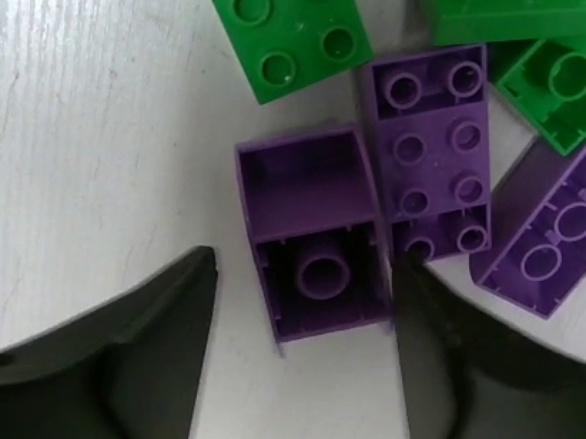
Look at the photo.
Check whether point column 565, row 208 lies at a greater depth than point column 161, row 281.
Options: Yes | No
Yes
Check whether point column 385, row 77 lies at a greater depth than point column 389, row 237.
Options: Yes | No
No
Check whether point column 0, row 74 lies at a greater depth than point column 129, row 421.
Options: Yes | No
Yes
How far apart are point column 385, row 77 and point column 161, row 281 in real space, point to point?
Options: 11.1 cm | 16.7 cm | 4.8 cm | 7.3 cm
7.3 cm
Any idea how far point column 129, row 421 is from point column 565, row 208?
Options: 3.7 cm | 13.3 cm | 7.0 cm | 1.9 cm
13.3 cm
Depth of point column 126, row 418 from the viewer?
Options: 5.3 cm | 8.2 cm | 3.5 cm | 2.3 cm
8.2 cm
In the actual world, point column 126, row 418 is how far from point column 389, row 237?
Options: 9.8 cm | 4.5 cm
9.8 cm
